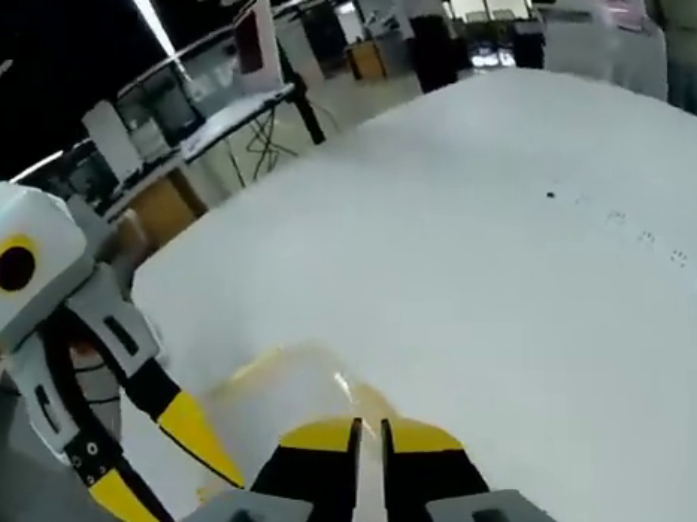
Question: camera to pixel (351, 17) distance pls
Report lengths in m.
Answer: ~3.939 metres

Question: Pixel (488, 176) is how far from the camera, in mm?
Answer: ~373 millimetres

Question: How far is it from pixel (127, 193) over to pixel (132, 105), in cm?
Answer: ~343.9 centimetres

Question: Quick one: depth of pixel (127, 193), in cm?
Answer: ~156.9 centimetres

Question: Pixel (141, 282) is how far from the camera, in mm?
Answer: ~531 millimetres

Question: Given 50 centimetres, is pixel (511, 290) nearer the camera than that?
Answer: Yes

